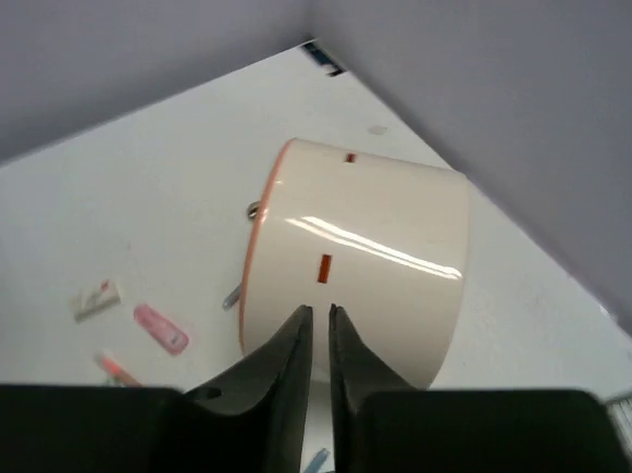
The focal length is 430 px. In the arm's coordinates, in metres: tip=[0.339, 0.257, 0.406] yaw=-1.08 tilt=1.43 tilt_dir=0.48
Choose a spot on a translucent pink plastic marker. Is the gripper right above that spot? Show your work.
Translucent pink plastic marker: pixel (171, 337)
Where the gripper would land: (311, 459)
Error right in the picture ≈ -0.182 m
Error up in the picture ≈ 0.138 m
Picture right, in the arm's axes = (cos(yaw), sin(yaw)) = (cos(-1.08), sin(-1.08)) = (0.471, -0.882)
Picture up, in the arm's axes = (-sin(yaw), cos(yaw)) = (0.882, 0.471)
Move = error right × picture right + error up × picture up = -0.182 × (0.471, -0.882) + 0.138 × (0.882, 0.471) = (0.036, 0.226) m
Goal = tip + move = (0.339, 0.257) + (0.036, 0.226) = (0.375, 0.483) m
Length of the move = √(0.036² + 0.226²) = 0.229 m
Lined up (within 0.02 m)? 0.229 ≥ 0.02, so no
